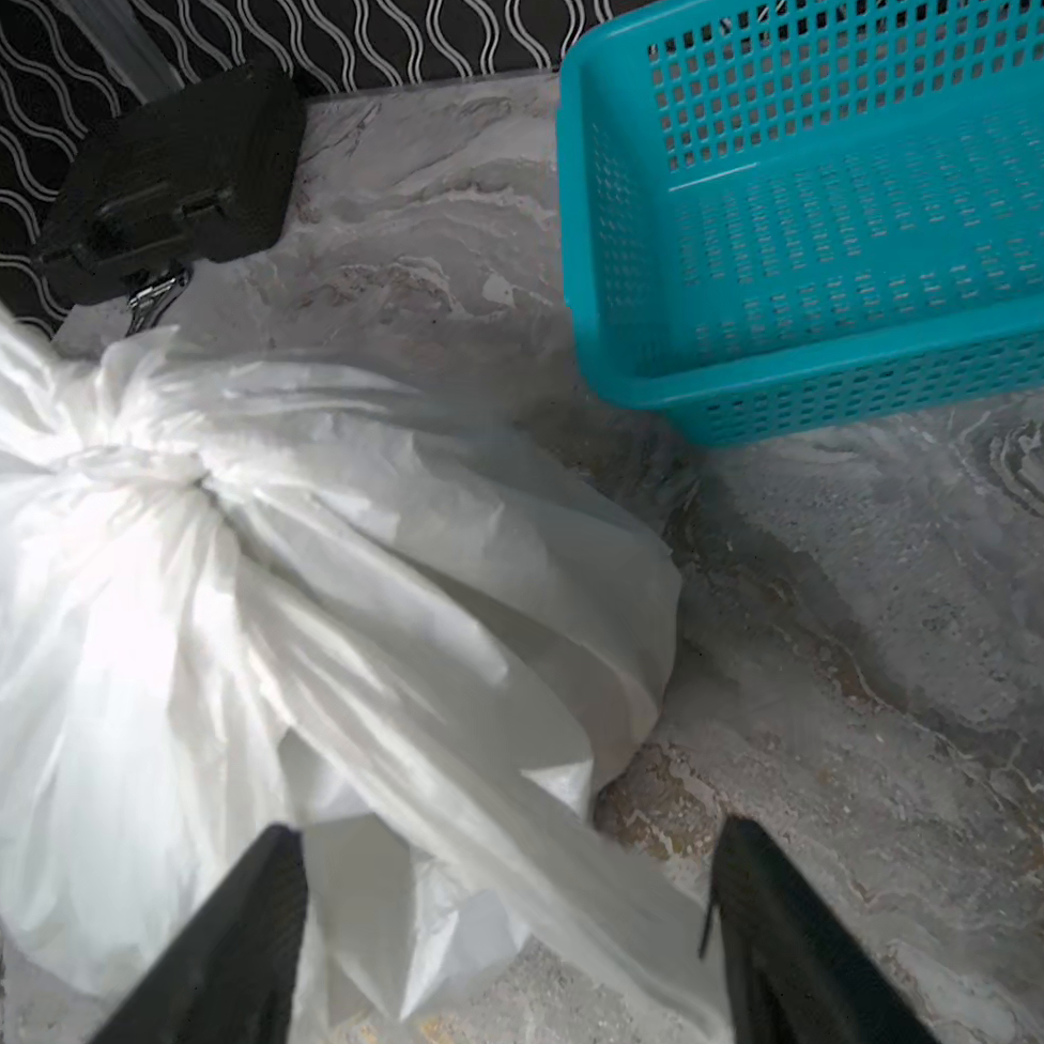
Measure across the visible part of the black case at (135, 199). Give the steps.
Real size ~ 25.2 cm
Opposite edges: (40, 234), (301, 139)
Size in pixels = sqrt((301 - 40)**2 + (234 - 139)**2) = 278 px
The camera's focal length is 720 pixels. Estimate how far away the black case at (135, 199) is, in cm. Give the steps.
Distance = focal length * real size / size in pixels = 720 * 25.2 / 278 = 65.3 cm
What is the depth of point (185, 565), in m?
0.15
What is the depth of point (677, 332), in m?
0.44
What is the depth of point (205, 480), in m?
0.16
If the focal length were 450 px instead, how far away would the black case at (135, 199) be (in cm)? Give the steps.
Distance = focal length * real size / size in pixels = 450 * 25.2 / 278 = 40.8 cm
